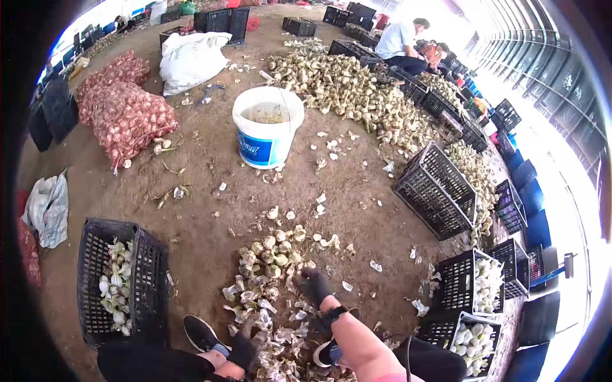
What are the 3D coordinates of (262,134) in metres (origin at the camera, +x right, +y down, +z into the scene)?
(-0.180, -0.213, 0.629)

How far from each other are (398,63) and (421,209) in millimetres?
1663

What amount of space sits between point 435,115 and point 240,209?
1.988 meters

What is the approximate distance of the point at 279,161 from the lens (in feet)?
2.633

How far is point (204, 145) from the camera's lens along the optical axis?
0.767m

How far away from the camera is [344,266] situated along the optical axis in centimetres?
70.0

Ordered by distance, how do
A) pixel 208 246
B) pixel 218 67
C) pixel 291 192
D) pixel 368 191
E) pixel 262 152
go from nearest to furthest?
pixel 208 246, pixel 262 152, pixel 291 192, pixel 368 191, pixel 218 67

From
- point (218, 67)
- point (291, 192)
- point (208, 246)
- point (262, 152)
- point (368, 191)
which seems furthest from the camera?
point (218, 67)

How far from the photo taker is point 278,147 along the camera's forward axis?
2.311 feet

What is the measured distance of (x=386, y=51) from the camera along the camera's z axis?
1.484 metres

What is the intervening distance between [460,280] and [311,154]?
3.000 ft

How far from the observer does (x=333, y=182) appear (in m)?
0.869

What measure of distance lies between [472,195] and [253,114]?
1172 mm

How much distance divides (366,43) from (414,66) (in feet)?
3.537

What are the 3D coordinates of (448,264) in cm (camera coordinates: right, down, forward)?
(65.7, 33.1, 76.3)

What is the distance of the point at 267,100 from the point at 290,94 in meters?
0.106

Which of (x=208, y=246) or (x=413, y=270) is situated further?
(x=413, y=270)

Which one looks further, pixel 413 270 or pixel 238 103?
pixel 413 270

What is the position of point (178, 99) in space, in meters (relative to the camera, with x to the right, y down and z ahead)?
(-0.782, -0.559, 0.818)

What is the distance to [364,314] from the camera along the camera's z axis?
24.93 inches

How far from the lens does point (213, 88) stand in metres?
0.953

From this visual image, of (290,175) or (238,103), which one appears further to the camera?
(290,175)

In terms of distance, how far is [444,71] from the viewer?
1918 mm
